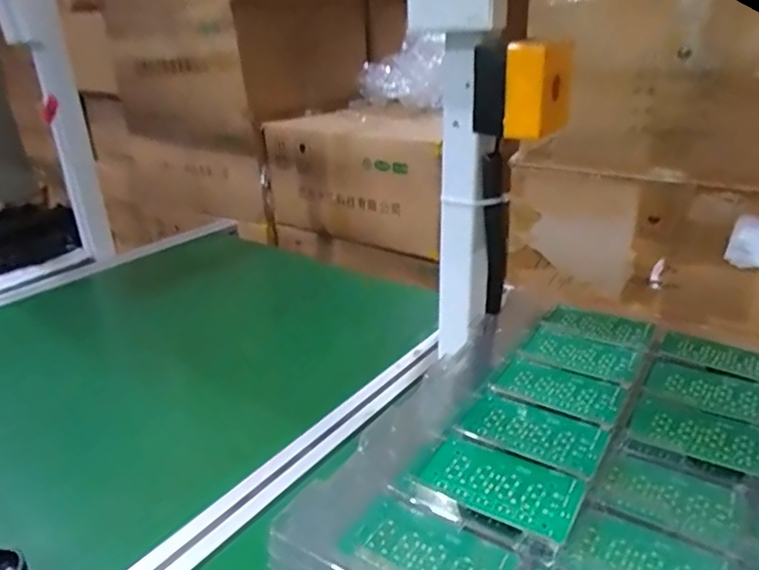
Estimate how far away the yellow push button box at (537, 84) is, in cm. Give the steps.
Endpoints: (540, 40), (535, 140)
Actual span ≈ 8.7 cm
Apparent span = sqrt((540 - 535)^2 + (140 - 40)^2) = 100 px
Focal length ≈ 570 px
Depth = focal length * actual span / apparent span = 570 * 8.7 / 100 = 49.6 cm
